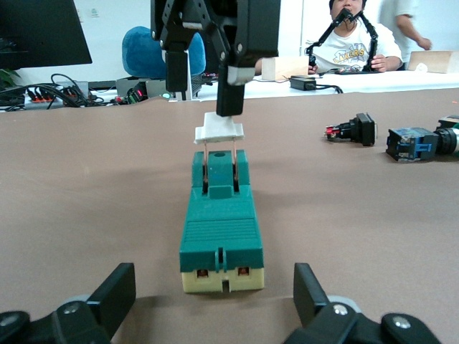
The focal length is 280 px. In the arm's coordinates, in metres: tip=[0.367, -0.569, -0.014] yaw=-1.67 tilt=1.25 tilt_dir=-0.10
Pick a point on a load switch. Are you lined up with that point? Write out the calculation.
Load switch: at (221, 223)
Going straight down, the gripper lands at: (214, 280)
Offset right in the image: about 0.005 m
Offset up in the image: about 0.008 m
Image right, in the arm's axes = (cos(yaw), sin(yaw)) = (cos(-1.67), sin(-1.67)) = (-0.099, -0.995)
Image up, in the arm's axes = (-sin(yaw), cos(yaw)) = (0.995, -0.099)
Move = offset right * image right + offset up * image up = 0.005 * (-0.099, -0.995) + 0.008 * (0.995, -0.099) = (0.007, -0.006) m
New position = tip + move = (0.367, -0.569) + (0.007, -0.006) = (0.374, -0.575) m
Length of the move = sqrt(0.007^2 + (-0.006)^2) = 0.009 m
Lined up (within 0.02 m)? 0.009 < 0.02, so yes
